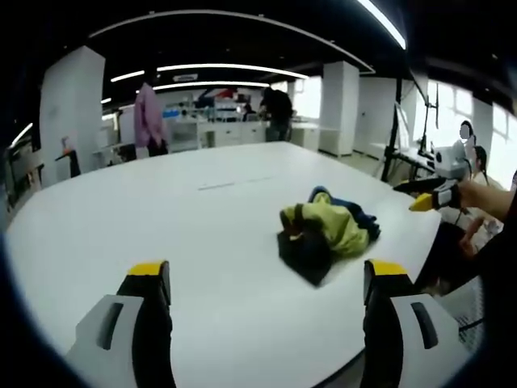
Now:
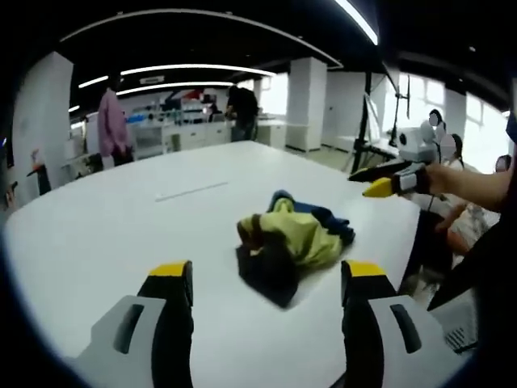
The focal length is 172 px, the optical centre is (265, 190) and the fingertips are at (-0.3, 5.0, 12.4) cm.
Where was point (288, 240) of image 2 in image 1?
[326, 226]
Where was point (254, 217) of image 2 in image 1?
[297, 206]
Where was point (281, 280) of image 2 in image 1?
[317, 261]
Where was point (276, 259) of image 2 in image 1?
[314, 242]
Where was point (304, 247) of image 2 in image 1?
[338, 235]
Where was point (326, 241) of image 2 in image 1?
[356, 232]
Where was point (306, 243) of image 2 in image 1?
[340, 231]
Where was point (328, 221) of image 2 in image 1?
[358, 216]
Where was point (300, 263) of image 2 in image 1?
[334, 248]
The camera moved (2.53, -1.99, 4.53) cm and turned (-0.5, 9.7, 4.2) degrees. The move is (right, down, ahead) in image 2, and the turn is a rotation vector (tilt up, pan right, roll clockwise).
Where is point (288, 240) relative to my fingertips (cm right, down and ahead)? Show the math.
Match in image 1: (326, 226)
Lens distortion: small
Corrected for the turn = (326, 226) rotated by (0.5, -9.7, -4.2) degrees = (297, 220)
Parallax in y = 220 - 240 = -20 px
Pixels from centre = 220 - 190 = 30 px
Depth = (focal length * move down - pixels from centre * move ahead) / parallax = (172 * (-1.99) - 30 * 4.53) / (-20) = (-342.28 - 135.9) / (-20) = -478.18 / (-20) = 23.9 cm
Right of the camera ~ 3.3 cm
Down from the camera ~ 7.2 cm
From the fingertips = (right, down, depth) - fingertips = (3.3, 7.2, 23.9) - (-0.3, 5.0, 12.4) = (3.6, 2.2, 11.5) cm
Would closing now pinch that exact spot? no
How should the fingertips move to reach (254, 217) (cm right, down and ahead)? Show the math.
Match in image 1: (297, 206)
Lens distortion: small
Corrected for the turn = (297, 206) rotated by (0.5, -9.7, -4.2) degrees = (269, 203)
Parallax in x = 269 - 254 = 15 px
Pixels from centre = 269 - 265 = 4 px
Depth = (focal length * move right - pixels from centre * move ahead) / parallax = (172 * 2.53 - 4 * 4.53) / 15 = (435.16 - 18.12) / 15 = 417.04 / 15 = 27.8 cm
Right of the camera ~ -1.7 cm
Down from the camera ~ 4.5 cm
From the fingertips = (right, down, depth) - fingertips = (-1.7, 4.5, 27.8) - (-0.3, 5.0, 12.4) = (-1.4, -0.5, 15.4) cm
Would closing now pinch that exact spot? no
